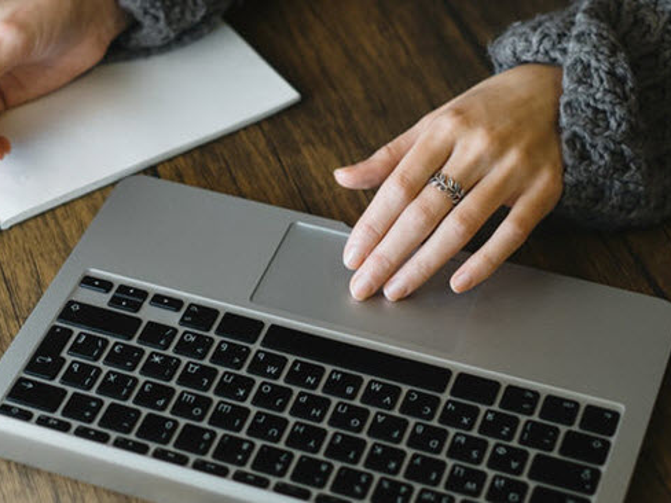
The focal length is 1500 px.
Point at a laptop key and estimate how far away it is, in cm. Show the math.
Position in the image: (356, 359)
Edges: (264, 336), (448, 381)
Size in pixels = sqrt((448 - 264)^2 + (381 - 336)^2) = 189 px
Actual size: about 9.3 cm
Depth = focal length * actual size / size in pixels = 1500 * 9.3 / 189 = 73.8 cm
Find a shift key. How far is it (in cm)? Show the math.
Position in the image: (99, 319)
Edges: (61, 311), (139, 327)
Size in pixels = sqrt((139 - 61)^2 + (327 - 311)^2) = 80 px
Actual size: about 4.0 cm
Depth = focal length * actual size / size in pixels = 1500 * 4.0 / 80 = 75.0 cm
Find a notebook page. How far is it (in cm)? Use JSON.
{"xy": [125, 121], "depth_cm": 86.5}
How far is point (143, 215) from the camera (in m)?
0.808
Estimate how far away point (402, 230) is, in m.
0.778
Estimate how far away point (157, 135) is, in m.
0.853
